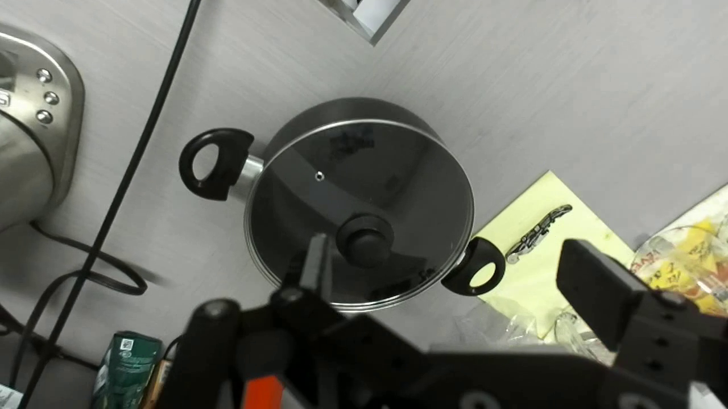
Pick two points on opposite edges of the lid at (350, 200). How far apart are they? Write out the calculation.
Physical size ≈ 24.5 cm
Endpoints: (261, 165), (465, 245)
Size in pixels = √((465 - 261)² + (245 - 165)²) = 219 px
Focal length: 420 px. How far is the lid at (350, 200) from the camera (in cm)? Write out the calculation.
Distance = focal length · physical size / size in pixels = 420 · 24.5 / 219 = 47.0 cm
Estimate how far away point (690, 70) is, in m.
0.522
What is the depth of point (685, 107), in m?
0.548
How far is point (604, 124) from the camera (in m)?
0.546
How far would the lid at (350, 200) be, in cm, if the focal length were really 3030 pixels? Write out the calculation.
Distance = focal length · physical size / size in pixels = 3030 · 24.5 / 219 = 339.0 cm
